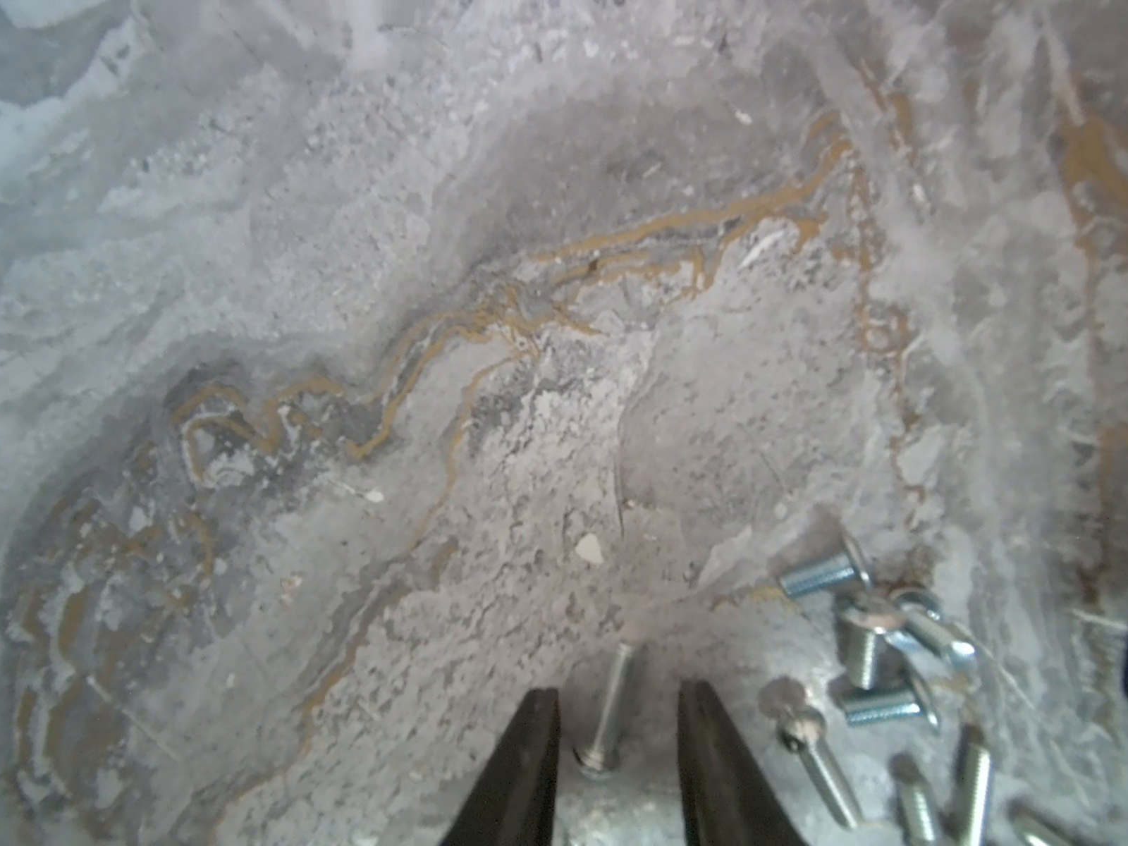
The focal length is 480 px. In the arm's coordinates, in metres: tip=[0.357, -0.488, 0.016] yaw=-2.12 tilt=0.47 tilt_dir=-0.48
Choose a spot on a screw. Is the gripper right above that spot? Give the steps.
Screw: at (598, 759)
Going straight down, the gripper lands at: (618, 700)
Gap right in the image ≈ -0.003 m
Gap up in the image ≈ -0.010 m
Image right, in the arm's axes = (cos(yaw), sin(yaw)) = (cos(-2.12), sin(-2.12)) = (-0.522, -0.853)
Image up, in the arm's axes = (-sin(yaw), cos(yaw)) = (0.853, -0.522)
Move = gap right * image right + gap up * image up = -0.003 * (-0.522, -0.853) + (-0.010) * (0.853, -0.522) = (-0.007, 0.008) m
Goal = tip + move = (0.357, -0.488) + (-0.007, 0.008) = (0.350, -0.480) m
Distance to move = sqrt((-0.007)^2 + 0.008^2) = 0.011 m
Lined up (within 0.02 m)? 0.011 < 0.02, so yes
